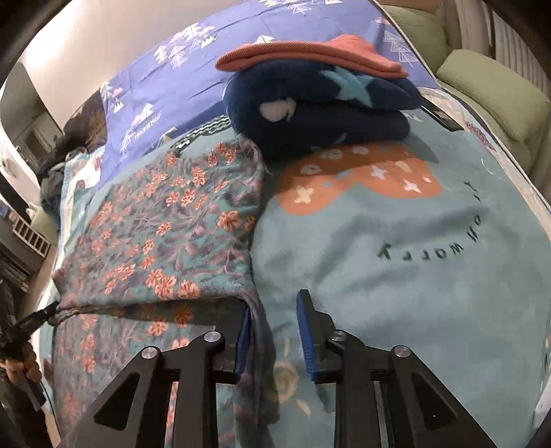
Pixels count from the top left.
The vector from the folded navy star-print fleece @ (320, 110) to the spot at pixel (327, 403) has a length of 219 mm.
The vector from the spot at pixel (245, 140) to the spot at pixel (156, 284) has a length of 141 mm.
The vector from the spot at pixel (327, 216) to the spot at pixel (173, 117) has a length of 694 mm.
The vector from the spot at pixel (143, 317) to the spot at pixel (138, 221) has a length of 125 mm.
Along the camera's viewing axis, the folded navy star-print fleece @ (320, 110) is 164 mm out.
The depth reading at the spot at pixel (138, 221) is 213 mm.
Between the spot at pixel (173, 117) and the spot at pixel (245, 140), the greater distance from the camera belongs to the spot at pixel (173, 117).
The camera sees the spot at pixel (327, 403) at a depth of 86 mm.
